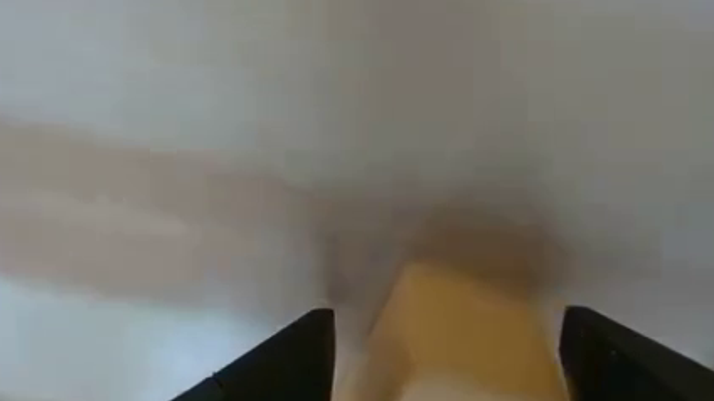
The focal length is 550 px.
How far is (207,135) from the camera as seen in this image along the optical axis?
0.329ft

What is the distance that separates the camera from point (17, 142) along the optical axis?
0.343ft

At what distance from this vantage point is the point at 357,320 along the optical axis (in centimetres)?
12.0

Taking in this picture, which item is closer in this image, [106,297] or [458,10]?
[458,10]

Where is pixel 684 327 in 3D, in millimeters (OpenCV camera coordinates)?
(73, 28, 113)

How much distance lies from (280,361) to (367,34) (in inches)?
2.07

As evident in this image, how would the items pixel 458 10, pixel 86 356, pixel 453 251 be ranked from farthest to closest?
pixel 86 356 → pixel 453 251 → pixel 458 10

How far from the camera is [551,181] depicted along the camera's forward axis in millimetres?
98

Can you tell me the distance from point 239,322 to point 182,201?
32 mm

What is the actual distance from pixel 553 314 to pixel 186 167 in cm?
8.1

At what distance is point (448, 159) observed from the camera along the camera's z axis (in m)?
0.098

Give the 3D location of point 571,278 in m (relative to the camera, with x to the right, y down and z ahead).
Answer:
(0.045, 0.016, 0.109)

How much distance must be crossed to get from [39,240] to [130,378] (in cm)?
4.2

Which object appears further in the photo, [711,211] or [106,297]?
[106,297]

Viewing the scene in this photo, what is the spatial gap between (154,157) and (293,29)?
3.6 centimetres

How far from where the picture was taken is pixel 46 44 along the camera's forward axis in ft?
0.311

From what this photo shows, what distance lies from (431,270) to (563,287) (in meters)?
0.028

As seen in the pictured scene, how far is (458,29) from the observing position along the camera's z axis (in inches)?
3.42

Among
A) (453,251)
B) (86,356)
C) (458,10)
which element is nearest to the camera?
(458,10)

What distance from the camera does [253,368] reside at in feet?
0.250

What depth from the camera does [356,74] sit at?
3.64 inches

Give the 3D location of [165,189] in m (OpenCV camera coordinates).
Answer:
(-0.036, -0.002, 0.107)

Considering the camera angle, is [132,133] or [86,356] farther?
[86,356]
